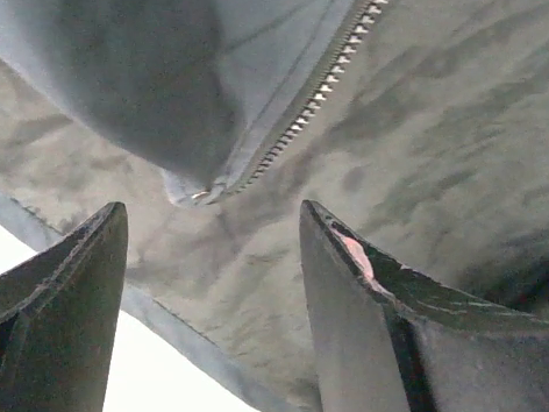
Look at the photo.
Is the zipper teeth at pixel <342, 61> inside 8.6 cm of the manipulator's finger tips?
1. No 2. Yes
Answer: 2
